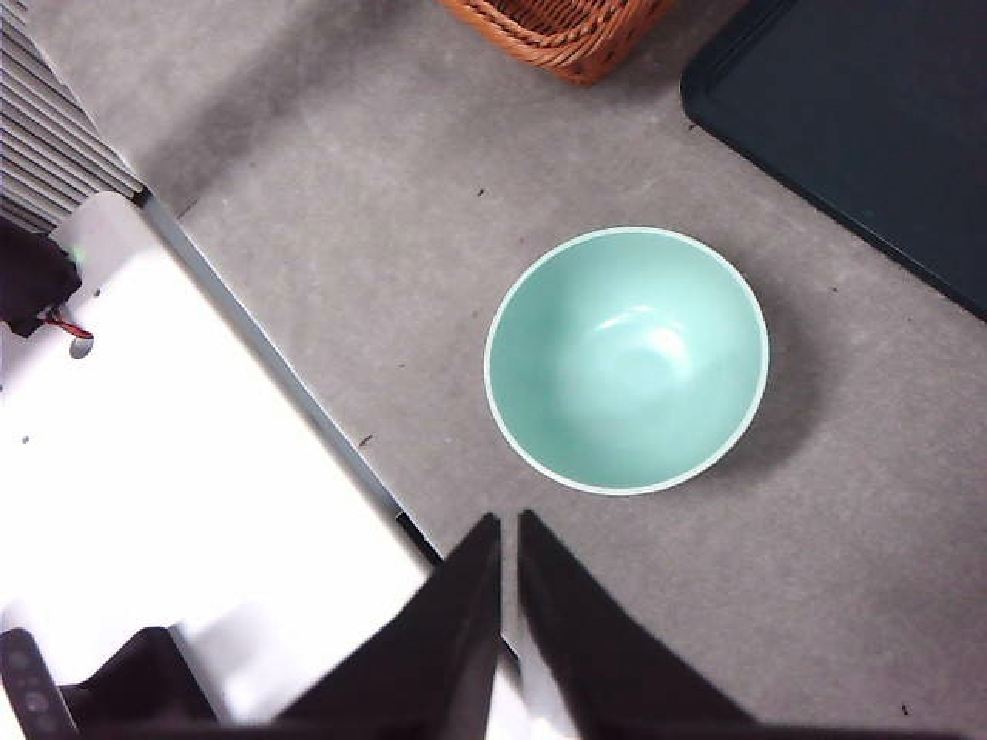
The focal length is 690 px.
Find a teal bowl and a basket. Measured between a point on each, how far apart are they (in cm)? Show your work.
Teal bowl: pixel (625, 358), depth ≈ 34.8 cm
Basket: pixel (577, 39), depth ≈ 34.4 cm
Offset across the image ≈ 15.9 cm
Depth offset = 34.8 - 34.4 = 0.4 cm
Distance = √(offset across the image² + depth offset²) = √(15.9² + 0.4²) = 15.9 cm
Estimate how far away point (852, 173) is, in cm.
34.2
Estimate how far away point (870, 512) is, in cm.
29.8
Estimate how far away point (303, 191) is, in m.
0.45
